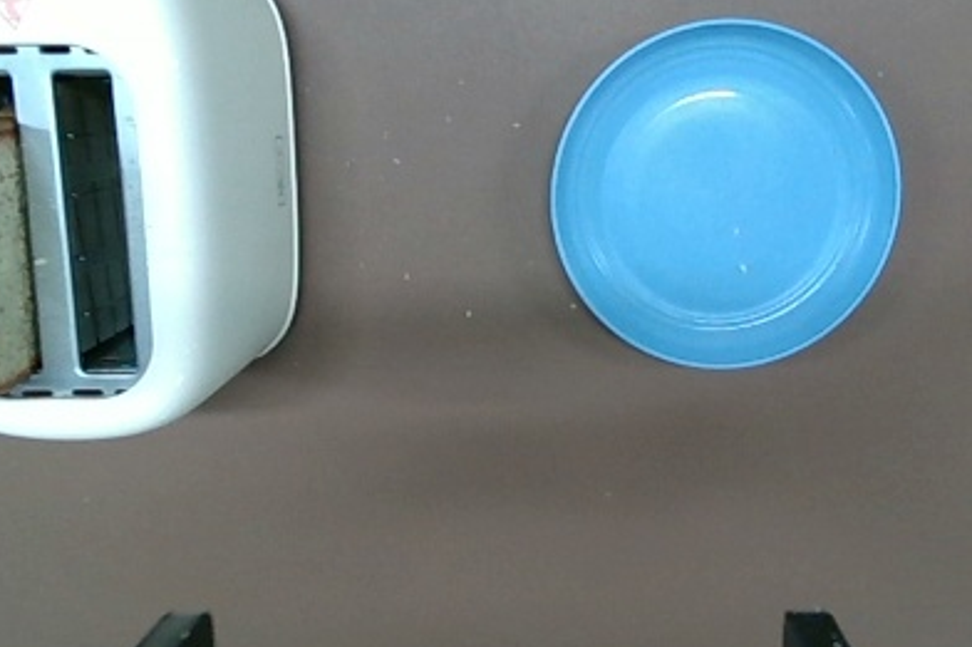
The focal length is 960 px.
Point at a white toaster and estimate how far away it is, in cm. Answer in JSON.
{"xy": [135, 48], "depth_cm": 38.9}
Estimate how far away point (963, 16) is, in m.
0.548
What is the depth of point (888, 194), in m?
0.544
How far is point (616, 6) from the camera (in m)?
0.543
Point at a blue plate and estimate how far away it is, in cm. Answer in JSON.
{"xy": [730, 177], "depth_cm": 55.5}
